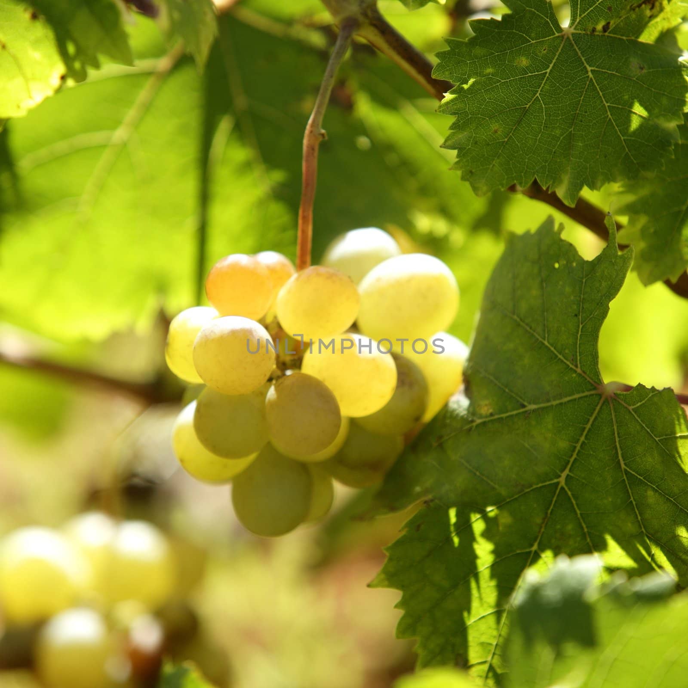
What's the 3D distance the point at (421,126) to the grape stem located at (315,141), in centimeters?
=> 8.6 centimetres
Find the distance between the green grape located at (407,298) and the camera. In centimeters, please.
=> 22.4 centimetres
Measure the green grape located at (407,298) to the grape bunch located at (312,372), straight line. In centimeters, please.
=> 2.6 centimetres
